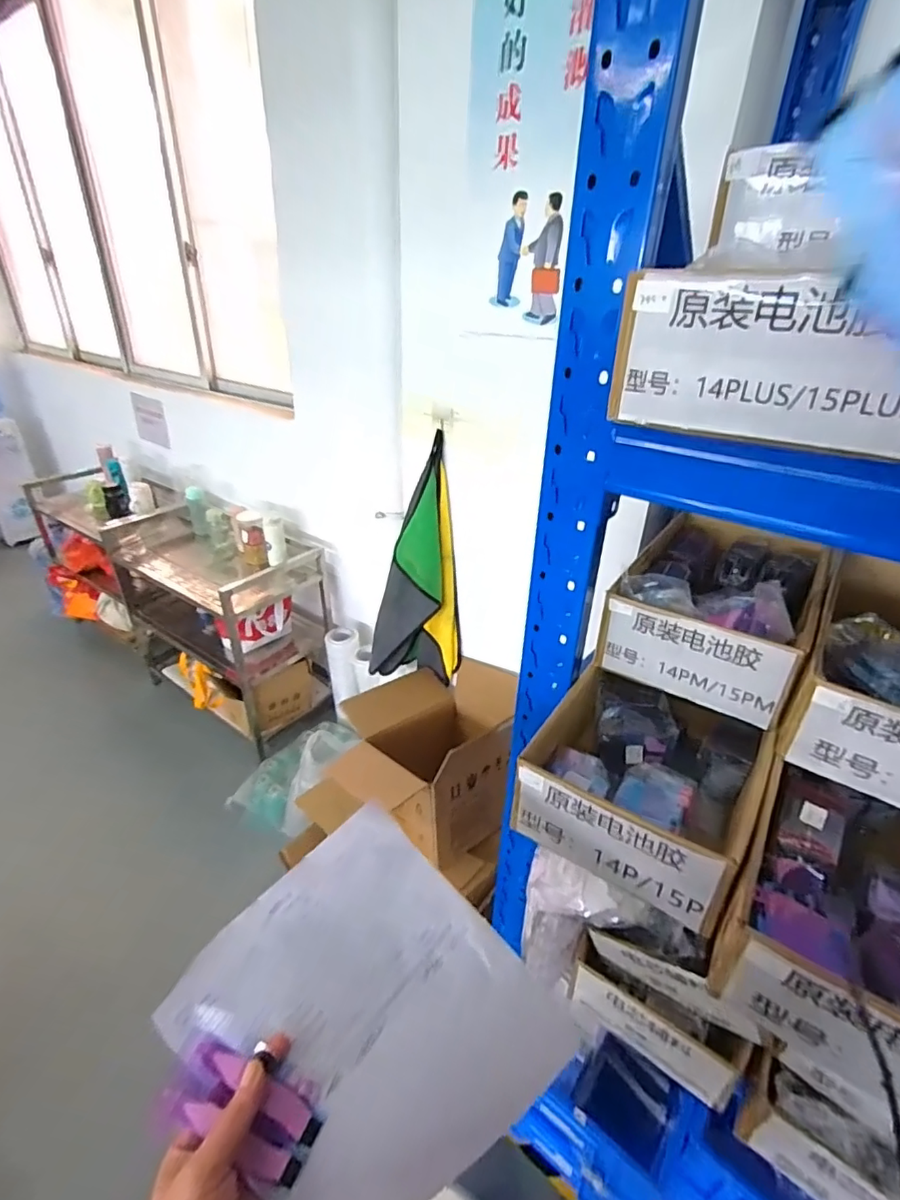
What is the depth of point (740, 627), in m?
0.712
